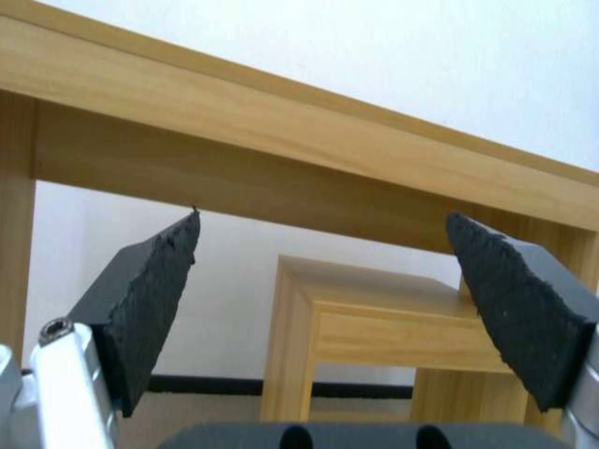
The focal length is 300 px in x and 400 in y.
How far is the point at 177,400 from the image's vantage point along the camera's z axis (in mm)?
1054

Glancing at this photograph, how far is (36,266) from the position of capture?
0.968 metres

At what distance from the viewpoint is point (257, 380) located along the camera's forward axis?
1.164 m
